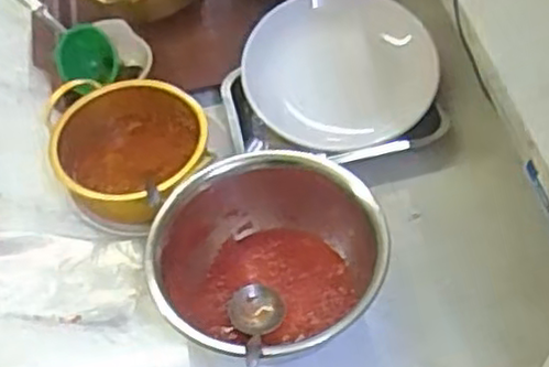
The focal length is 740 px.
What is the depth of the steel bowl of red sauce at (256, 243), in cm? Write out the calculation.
Opposite edges: (146, 252), (390, 252)
Real span: about 25.3 cm
Apparent span = 390 - 146 = 244 px
Distance from the camera = focal length * real span / apparent span = 740 * 25.3 / 244 = 76.7 cm
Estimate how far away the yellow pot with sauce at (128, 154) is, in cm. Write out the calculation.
Opposite edges: (48, 151), (208, 151)
Real span: about 18.6 cm
Apparent span = 208 - 48 = 160 px
Distance from the camera = focal length * real span / apparent span = 740 * 18.6 / 160 = 86.0 cm
